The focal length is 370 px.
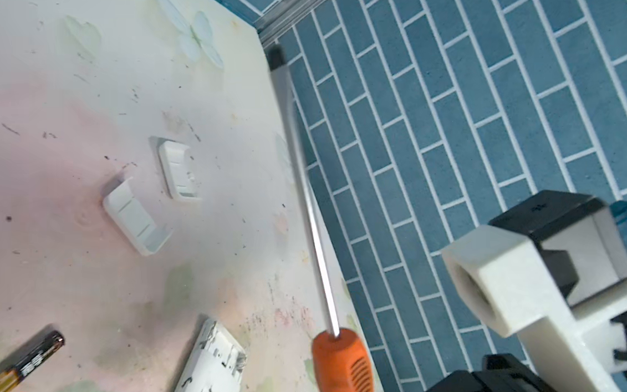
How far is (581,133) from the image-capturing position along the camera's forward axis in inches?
22.61

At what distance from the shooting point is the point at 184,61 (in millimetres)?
445

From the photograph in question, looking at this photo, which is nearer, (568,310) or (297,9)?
(568,310)

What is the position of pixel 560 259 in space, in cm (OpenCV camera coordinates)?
(8.0, 2.1, 13.4)

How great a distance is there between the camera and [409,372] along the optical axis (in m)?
0.67

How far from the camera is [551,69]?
0.59 meters

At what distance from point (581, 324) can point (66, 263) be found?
26.9cm

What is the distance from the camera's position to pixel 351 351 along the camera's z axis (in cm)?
13.6

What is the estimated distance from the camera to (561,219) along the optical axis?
134 millimetres

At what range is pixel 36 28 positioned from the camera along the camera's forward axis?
0.909 feet

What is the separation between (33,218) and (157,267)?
0.325 feet

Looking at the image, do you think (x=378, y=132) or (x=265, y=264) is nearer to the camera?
(x=265, y=264)

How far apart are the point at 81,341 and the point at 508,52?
2.098 ft

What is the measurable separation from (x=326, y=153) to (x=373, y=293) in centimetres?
25.7

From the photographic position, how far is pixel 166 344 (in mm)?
270

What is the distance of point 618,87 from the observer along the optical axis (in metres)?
0.56

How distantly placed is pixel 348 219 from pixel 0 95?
55.8cm

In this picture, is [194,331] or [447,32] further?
[447,32]

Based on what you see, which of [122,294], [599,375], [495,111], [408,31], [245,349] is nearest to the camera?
[599,375]

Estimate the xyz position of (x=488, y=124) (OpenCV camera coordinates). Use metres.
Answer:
(0.256, -0.094, 0.618)

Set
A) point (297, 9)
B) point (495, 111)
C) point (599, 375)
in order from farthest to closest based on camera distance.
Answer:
point (297, 9) > point (495, 111) > point (599, 375)

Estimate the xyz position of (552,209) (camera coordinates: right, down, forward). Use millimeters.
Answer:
(80, 6, 141)

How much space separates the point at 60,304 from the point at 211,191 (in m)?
0.20
